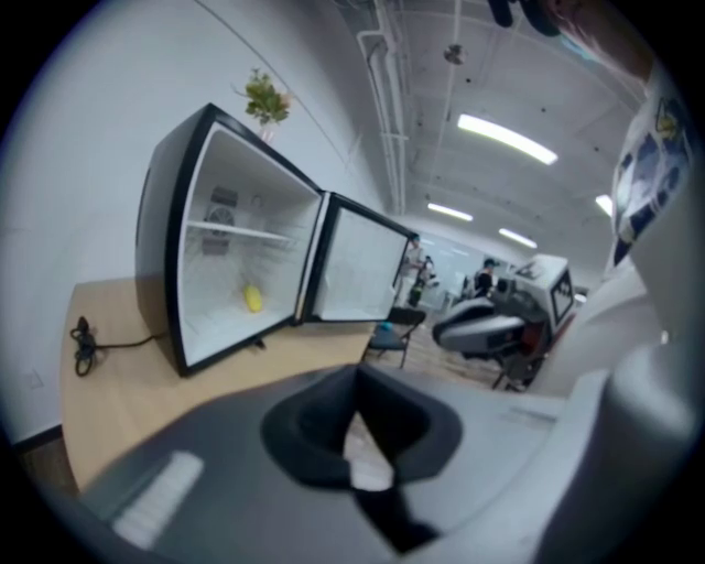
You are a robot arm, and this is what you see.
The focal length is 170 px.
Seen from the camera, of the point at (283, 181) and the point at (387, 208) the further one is the point at (387, 208).
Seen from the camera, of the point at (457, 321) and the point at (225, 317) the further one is the point at (225, 317).
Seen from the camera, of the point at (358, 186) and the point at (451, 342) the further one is the point at (358, 186).
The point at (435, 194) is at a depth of 423.6 cm.
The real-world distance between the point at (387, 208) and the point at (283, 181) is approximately 495.9 cm.
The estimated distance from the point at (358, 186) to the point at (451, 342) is 288.7 cm.
